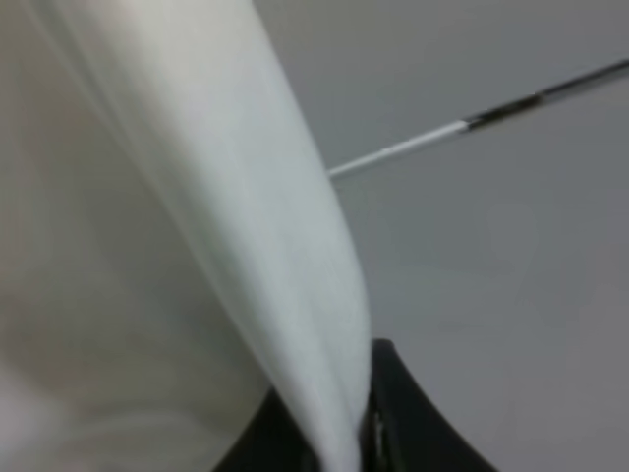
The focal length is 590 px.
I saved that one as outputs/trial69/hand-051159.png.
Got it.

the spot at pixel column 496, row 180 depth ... 37.1 cm
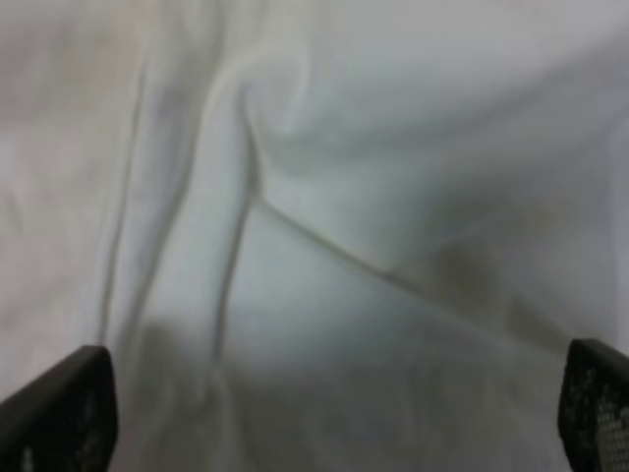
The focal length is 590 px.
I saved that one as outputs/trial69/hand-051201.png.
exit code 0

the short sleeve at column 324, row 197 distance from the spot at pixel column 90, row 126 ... 6.2 cm
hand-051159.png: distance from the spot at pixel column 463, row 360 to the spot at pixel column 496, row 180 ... 12.5 cm
